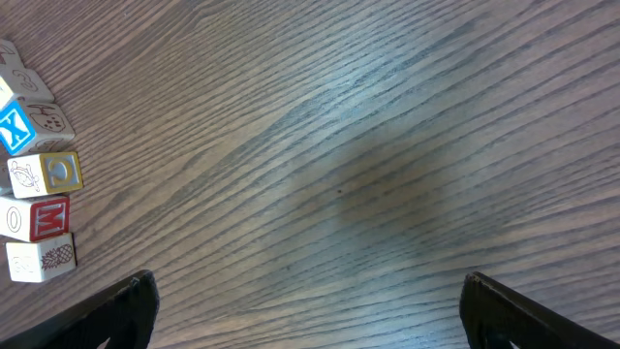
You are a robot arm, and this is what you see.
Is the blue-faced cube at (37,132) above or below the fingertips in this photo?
above
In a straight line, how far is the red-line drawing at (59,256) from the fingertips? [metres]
about 0.250 m
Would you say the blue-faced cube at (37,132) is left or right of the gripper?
left
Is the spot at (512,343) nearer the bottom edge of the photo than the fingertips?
yes
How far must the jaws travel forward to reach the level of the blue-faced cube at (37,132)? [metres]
about 0.138 m
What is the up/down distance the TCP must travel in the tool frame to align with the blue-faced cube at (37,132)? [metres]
0.006 m up
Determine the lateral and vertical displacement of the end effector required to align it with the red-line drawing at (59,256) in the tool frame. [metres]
0.197 m left, 0.091 m down
